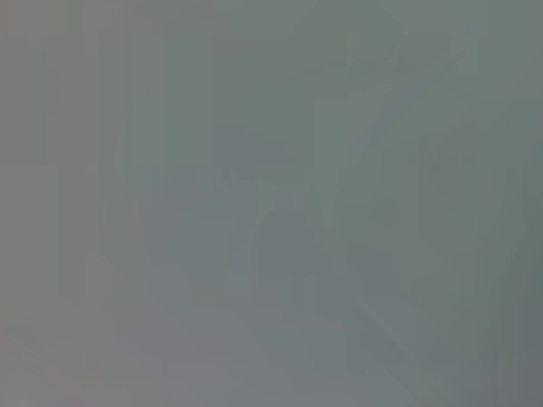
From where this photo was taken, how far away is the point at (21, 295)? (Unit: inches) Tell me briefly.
About 13.6 inches.
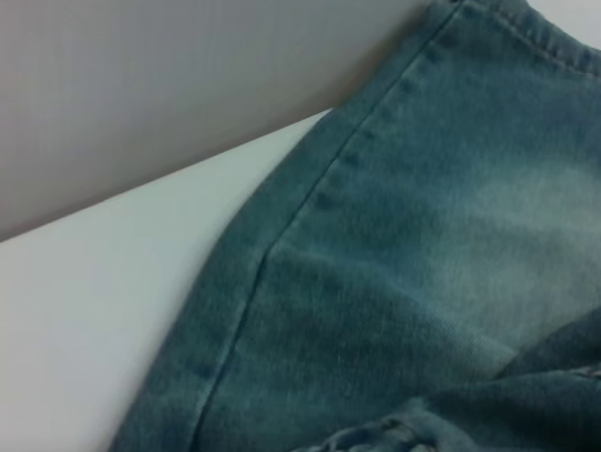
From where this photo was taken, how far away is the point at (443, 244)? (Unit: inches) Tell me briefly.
About 11.7 inches.
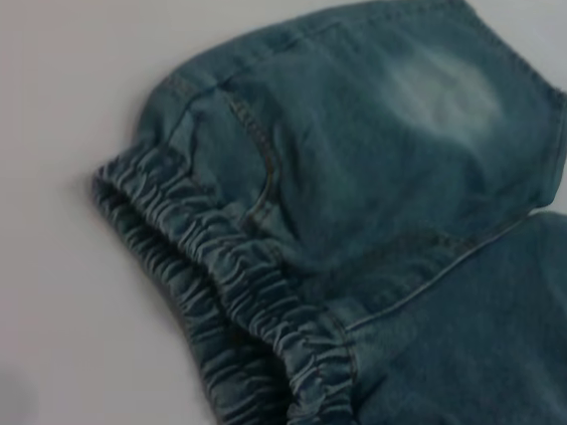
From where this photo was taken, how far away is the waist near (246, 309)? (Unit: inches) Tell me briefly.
About 11.6 inches.
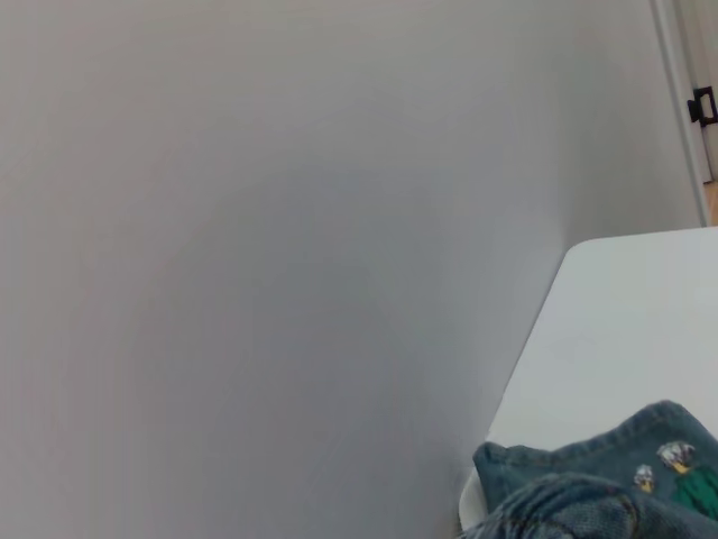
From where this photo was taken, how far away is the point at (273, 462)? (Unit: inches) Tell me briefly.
About 15.1 inches.
